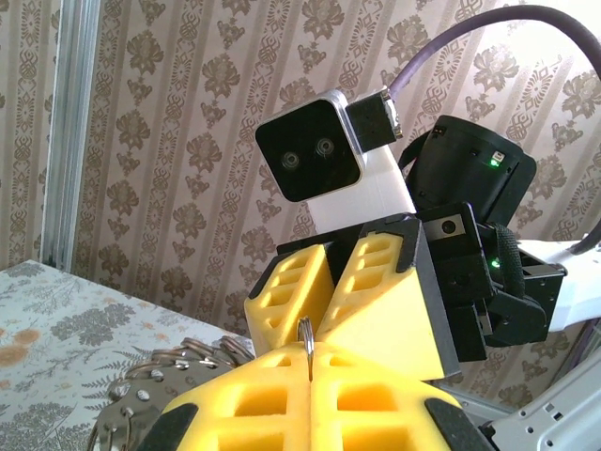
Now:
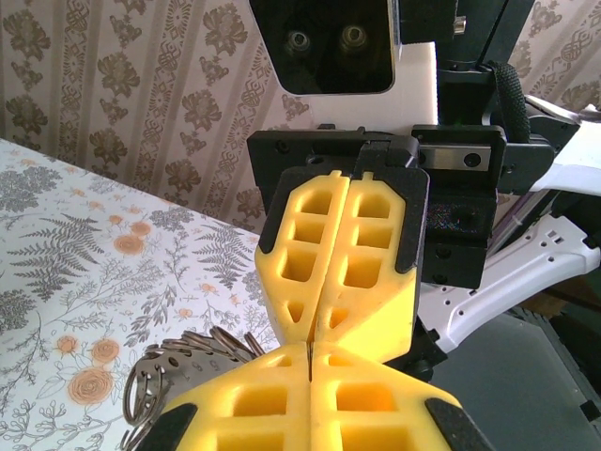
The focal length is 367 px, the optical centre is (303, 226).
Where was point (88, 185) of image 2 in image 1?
[157, 318]
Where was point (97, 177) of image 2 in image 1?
[165, 310]
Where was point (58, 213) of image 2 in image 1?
[129, 346]
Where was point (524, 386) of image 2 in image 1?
out of view
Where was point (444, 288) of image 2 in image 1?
[522, 413]
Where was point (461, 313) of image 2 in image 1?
[550, 444]
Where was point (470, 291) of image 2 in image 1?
[558, 416]
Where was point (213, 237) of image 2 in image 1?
hidden
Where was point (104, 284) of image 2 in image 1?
hidden
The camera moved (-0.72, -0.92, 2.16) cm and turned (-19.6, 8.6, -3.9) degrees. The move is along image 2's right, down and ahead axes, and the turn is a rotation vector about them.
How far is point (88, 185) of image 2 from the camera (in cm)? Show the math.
Same point in image 1: (157, 318)
Lens distortion: small
Without the rotation = (157, 318) rotated by (19.6, -8.6, 3.9) degrees = (90, 180)
Shift in y = 180 − 185 = -5 px, too small to triangulate
Depth ≈ 59.7 cm
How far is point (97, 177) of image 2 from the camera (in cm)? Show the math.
Same point in image 1: (165, 310)
Lens distortion: small
Without the rotation = (165, 310) rotated by (19.6, -8.6, 3.9) degrees = (99, 172)
Shift in y = 172 − 177 = -5 px, too small to triangulate
Depth ≈ 62.0 cm
